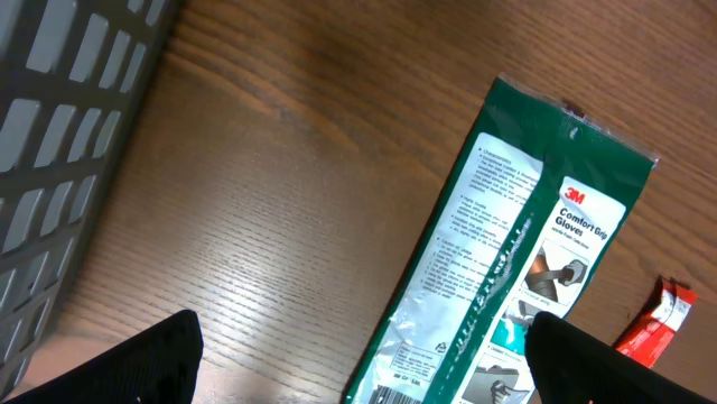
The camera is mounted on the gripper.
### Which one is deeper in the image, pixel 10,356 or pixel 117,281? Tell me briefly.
Pixel 117,281 is farther.

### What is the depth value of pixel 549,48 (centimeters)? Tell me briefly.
26 centimetres.

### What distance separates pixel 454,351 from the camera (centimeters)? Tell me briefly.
Depth: 26 centimetres.

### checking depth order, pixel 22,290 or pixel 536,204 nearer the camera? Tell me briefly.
I'd say pixel 22,290.

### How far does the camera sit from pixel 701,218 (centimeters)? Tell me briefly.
Approximately 29 centimetres.

